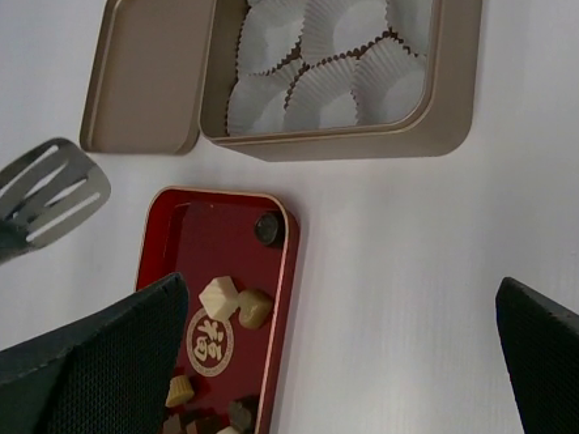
What's the forward offset of the red tray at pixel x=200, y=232 from the fingertips along the tool axis? In centimetres, please. Round it. Answer in a sentence.

In the gripper's forward direction, the gap from the tips to the red tray measures 19 centimeters.

Left of the end effector or right of it, where's the chocolate at pixel x=245, y=408? Answer in a sentence.

Relative to the end effector, the chocolate at pixel x=245, y=408 falls on the left.

Would the gripper have to move left or right to meet the gold emblem? Answer in a sentence.

To reach the gold emblem, the hand has to go left.

Looking at the gripper, is the red tray off to its left or its right? Answer in a sentence.

Relative to the end effector, the red tray falls on the left.

From the tips of the fingers, how far forward along the approach axis is the chocolate at pixel x=245, y=408? In centimetres, please. Round it. Answer in a sentence.

The forward offset of the chocolate at pixel x=245, y=408 from the gripper's fingertips along the gripper's axis is 5 centimeters.

